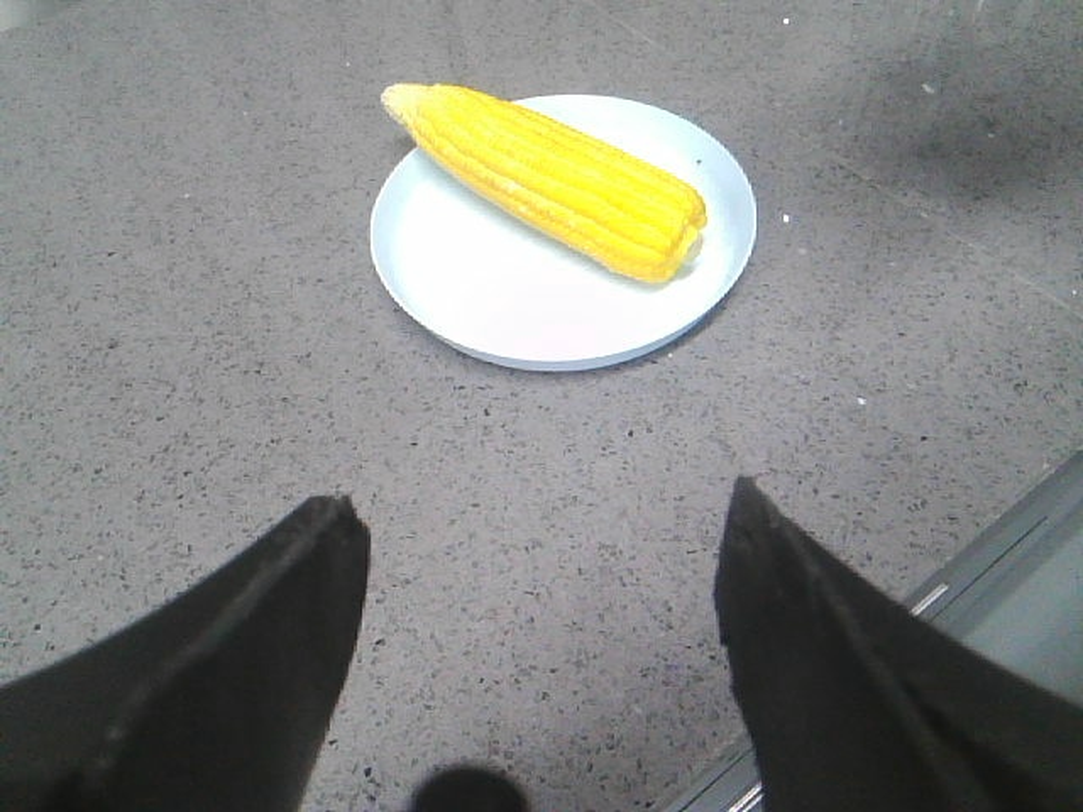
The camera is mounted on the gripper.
the plate @ (486, 283) distance from lens - 395 mm.
width of the bright yellow corn cob @ (603, 202) in scene - 48 mm.
